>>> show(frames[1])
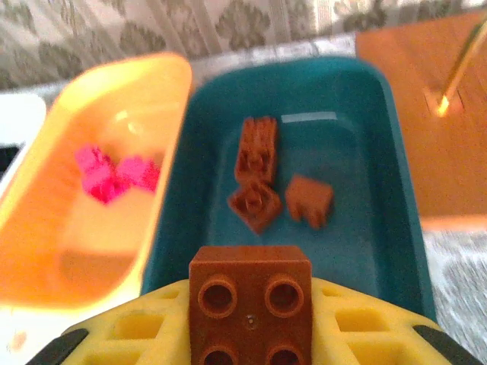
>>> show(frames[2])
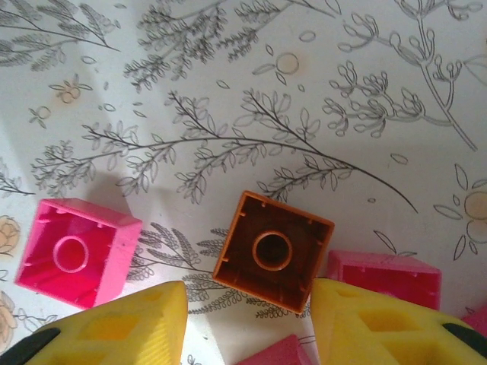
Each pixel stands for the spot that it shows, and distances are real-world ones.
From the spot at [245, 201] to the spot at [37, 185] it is 4 inches.
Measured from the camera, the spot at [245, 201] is 4 inches away.
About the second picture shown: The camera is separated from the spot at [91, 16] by 5 inches.
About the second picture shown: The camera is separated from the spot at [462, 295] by 4 inches.
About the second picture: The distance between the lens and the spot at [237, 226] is 5 inches.
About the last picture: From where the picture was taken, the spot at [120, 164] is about 5 inches away.
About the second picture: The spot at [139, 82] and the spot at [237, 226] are 3 inches apart.
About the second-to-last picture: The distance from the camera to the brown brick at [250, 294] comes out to 3 inches.
